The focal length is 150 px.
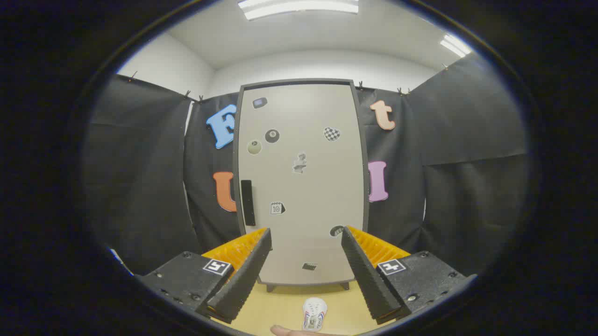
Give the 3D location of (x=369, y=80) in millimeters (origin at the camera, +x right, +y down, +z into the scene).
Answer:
(633, -1037, 1120)

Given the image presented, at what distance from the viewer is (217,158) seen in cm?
107.5

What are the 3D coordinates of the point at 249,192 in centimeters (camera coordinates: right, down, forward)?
(-15.5, 6.1, 41.2)

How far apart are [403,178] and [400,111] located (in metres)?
0.621

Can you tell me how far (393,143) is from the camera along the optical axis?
3.395 ft

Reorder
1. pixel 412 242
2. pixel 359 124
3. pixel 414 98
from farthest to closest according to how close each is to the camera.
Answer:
pixel 412 242
pixel 414 98
pixel 359 124

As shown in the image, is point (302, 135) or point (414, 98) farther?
point (414, 98)

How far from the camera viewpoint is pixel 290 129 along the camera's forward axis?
1.380 feet

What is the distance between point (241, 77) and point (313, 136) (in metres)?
1.524

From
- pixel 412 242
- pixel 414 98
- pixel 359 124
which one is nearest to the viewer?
pixel 359 124

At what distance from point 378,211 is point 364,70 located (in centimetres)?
156.3

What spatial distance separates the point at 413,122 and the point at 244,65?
186.2cm

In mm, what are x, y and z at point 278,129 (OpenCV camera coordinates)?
(-73, -150, 422)

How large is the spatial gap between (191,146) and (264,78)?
3.371ft

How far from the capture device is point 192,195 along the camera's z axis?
103.3cm

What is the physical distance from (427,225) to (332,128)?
1056 millimetres

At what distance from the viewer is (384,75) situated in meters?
1.109

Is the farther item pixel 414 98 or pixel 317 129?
pixel 414 98

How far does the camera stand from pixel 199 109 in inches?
42.61

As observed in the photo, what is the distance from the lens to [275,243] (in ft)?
1.436

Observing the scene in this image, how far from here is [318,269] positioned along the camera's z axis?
0.449m

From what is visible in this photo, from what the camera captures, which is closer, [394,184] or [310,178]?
[310,178]

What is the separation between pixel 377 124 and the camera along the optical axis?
3.462ft
